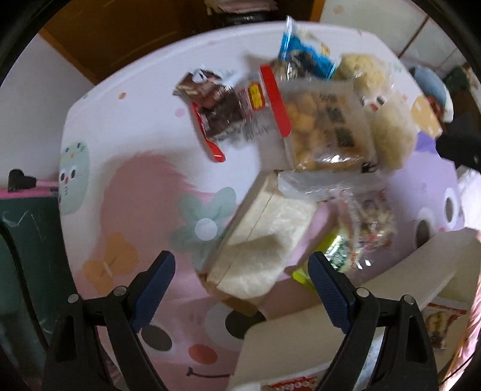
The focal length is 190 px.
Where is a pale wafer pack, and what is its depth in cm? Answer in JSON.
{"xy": [261, 240], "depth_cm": 15.3}
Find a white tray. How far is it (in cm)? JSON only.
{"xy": [300, 337], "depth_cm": 10.5}
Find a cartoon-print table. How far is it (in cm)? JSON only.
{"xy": [126, 144], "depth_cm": 18.2}
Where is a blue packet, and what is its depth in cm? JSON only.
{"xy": [304, 57], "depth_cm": 12.4}
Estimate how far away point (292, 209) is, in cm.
15.7
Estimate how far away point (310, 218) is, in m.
0.15
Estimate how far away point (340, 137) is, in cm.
12.2
